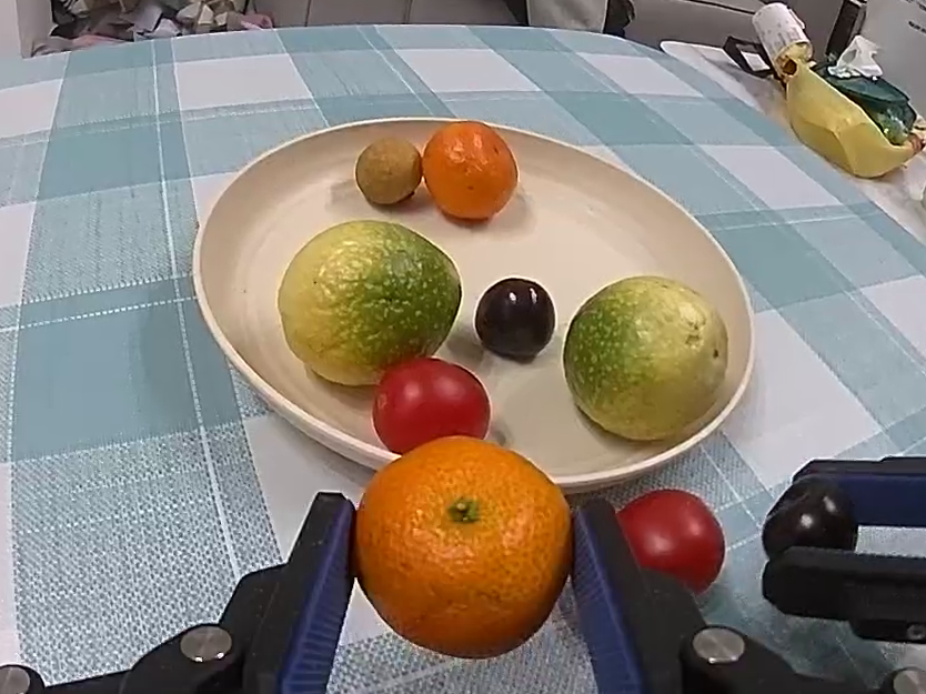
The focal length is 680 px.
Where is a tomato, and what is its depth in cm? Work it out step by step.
Location: (428, 399)
Edges: (373, 412), (485, 390)
Span in the image = √((485 - 373)² + (412 - 390)²) = 114 px
Physical span ≈ 3.0 cm
Distance = focal length · physical span / span in the image = 680 · 3.0 / 114 = 17.9 cm
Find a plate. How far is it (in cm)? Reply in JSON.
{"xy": [582, 223], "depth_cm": 29.8}
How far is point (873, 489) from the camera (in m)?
0.15
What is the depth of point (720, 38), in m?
1.36
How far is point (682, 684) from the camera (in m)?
0.07
